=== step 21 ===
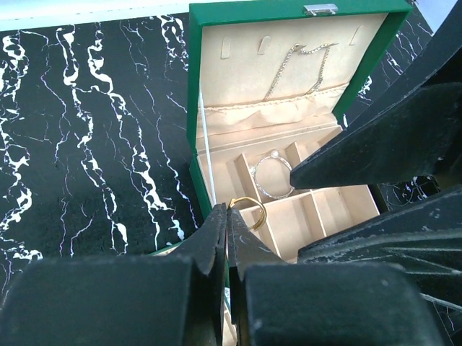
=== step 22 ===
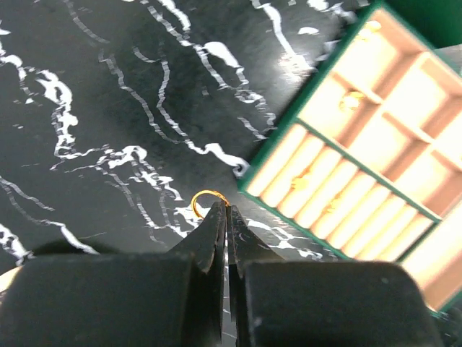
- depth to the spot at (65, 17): 19.4 centimetres.
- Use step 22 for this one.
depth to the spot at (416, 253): 24.9 centimetres.
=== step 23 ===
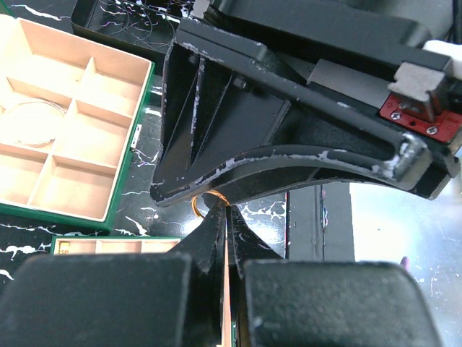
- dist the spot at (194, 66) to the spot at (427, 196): 10.8 centimetres.
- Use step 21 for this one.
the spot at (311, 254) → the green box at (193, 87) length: 21.1 centimetres.
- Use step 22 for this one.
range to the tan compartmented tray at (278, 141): 19.9 centimetres.
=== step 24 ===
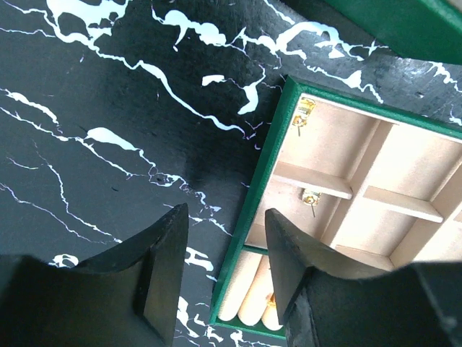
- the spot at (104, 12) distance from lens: 12.4 centimetres.
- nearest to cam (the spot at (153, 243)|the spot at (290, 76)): The spot at (153, 243).
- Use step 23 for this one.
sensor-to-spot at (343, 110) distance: 7.0 centimetres.
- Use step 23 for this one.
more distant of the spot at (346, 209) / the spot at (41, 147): The spot at (346, 209).
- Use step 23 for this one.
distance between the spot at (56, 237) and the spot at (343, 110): 34.8 centimetres.
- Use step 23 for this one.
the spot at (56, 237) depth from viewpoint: 31.8 centimetres.
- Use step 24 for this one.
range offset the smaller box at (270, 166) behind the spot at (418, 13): 5.2 centimetres.
